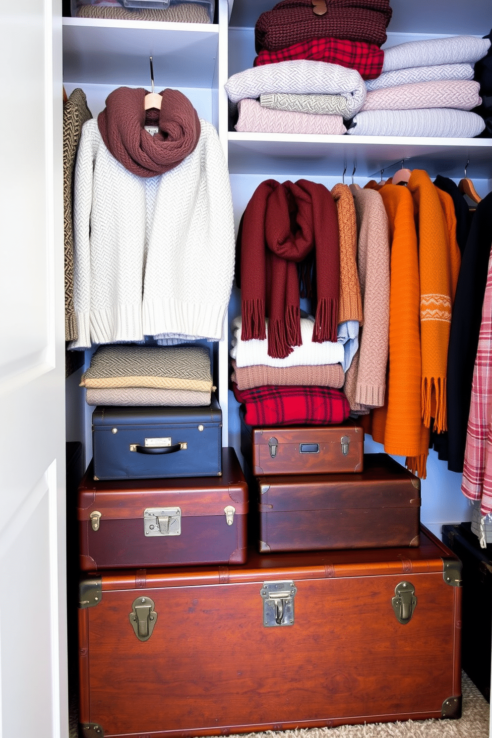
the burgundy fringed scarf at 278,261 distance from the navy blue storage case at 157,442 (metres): 0.6
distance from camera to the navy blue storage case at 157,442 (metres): 2.2
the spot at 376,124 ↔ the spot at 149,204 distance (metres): 0.7
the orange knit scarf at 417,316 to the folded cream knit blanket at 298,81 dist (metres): 0.7
